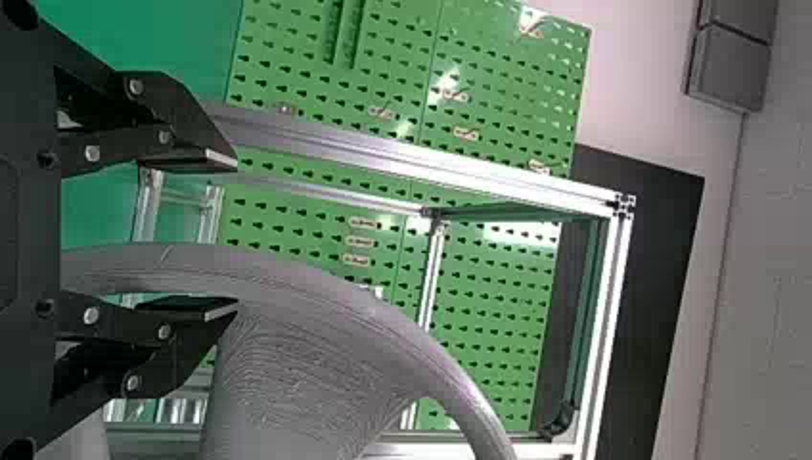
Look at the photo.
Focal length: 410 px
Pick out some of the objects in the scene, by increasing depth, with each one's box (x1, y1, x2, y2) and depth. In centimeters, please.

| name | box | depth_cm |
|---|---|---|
| aluminum profile frame | [201, 105, 634, 460] | 28.7 |
| aluminum profile frame | [102, 167, 224, 424] | 56.6 |
| aluminum profile frame | [400, 220, 448, 429] | 67.0 |
| green pegboard | [218, 150, 408, 301] | 109.4 |
| green pegboard | [220, 0, 590, 431] | 120.1 |
| black panel | [532, 220, 590, 437] | 136.0 |
| black panel | [571, 146, 705, 460] | 147.9 |
| gray wall box | [688, 25, 770, 111] | 153.2 |

